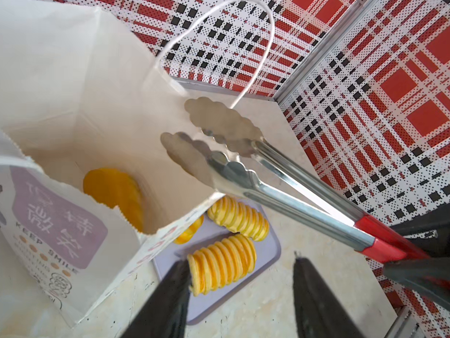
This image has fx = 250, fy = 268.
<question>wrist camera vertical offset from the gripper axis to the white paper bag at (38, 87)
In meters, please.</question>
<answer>up 0.009 metres</answer>
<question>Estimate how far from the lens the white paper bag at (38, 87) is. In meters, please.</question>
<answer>0.267 metres</answer>
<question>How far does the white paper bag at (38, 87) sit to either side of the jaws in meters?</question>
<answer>left 0.219 metres</answer>
